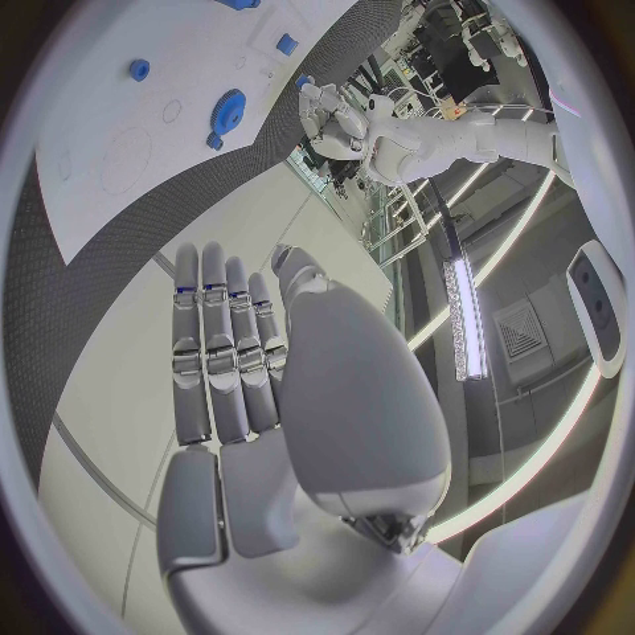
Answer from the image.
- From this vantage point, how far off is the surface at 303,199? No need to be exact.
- 123 cm.
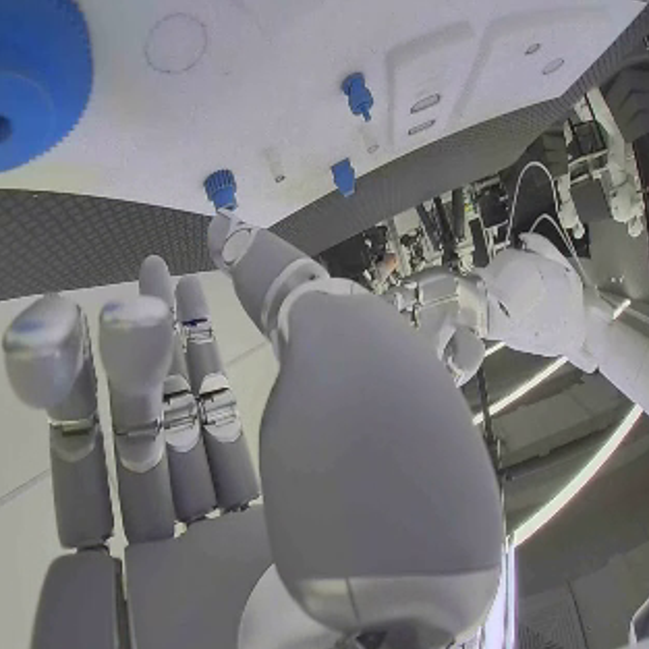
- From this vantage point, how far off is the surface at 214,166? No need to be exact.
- 16 cm.
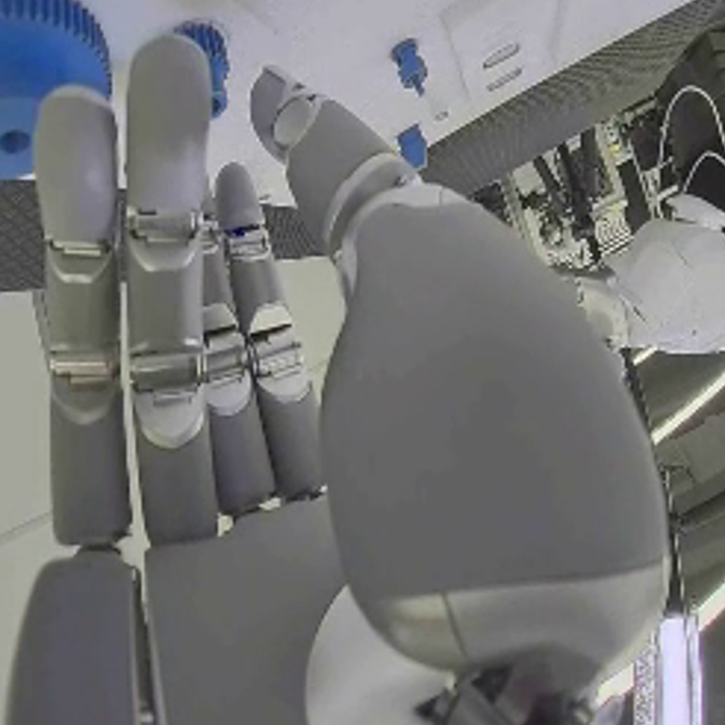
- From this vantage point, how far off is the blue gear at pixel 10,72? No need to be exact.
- 7 cm.
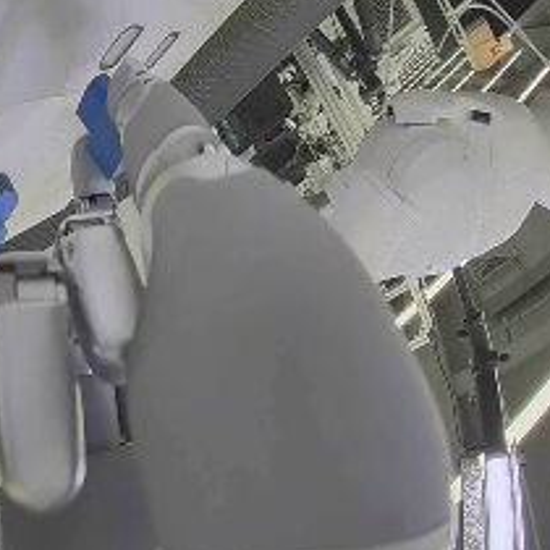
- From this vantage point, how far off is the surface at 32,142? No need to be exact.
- 15 cm.
